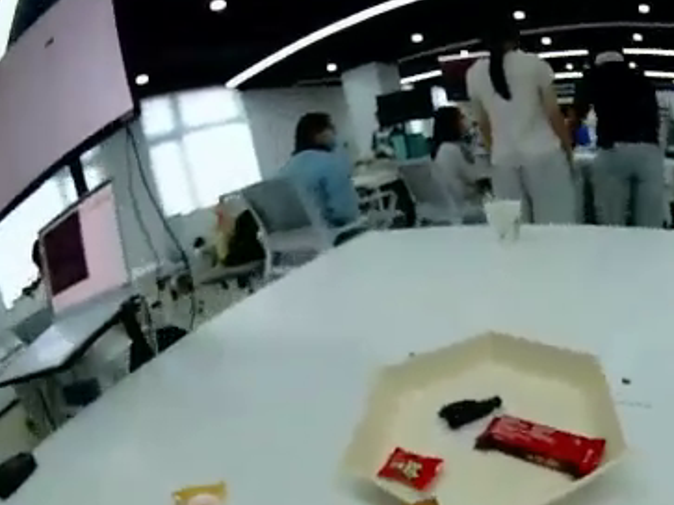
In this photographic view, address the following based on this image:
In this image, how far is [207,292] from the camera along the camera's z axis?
4008 mm

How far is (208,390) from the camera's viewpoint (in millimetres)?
476

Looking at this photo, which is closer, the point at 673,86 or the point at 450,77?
the point at 450,77

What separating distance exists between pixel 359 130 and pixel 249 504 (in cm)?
643.3

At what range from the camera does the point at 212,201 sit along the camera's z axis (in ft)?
17.219

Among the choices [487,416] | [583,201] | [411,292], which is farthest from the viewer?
[583,201]

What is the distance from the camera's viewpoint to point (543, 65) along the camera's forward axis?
56.89 inches

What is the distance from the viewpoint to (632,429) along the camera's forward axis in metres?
0.214

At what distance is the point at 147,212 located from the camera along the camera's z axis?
4534 millimetres

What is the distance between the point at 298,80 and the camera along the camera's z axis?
20.734 feet

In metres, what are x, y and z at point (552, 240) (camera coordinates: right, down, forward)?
(0.418, -0.040, 0.696)

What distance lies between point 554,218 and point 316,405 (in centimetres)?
164.4

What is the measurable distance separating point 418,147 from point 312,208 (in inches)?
88.53

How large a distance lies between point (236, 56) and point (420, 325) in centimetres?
497.9

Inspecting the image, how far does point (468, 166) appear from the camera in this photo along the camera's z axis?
208.4 centimetres

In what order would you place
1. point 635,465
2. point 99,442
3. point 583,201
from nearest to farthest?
point 635,465
point 99,442
point 583,201

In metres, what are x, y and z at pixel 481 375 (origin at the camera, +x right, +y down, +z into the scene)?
(0.133, 0.112, 0.331)

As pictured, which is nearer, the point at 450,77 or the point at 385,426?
the point at 385,426

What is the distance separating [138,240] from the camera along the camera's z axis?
14.587 feet

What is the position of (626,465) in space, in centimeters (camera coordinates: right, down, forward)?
(19.9, 13.9, 18.7)

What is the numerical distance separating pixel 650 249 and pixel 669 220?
75.68 inches

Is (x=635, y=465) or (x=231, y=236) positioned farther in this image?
(x=231, y=236)

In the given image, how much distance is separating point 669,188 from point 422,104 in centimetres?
233.9
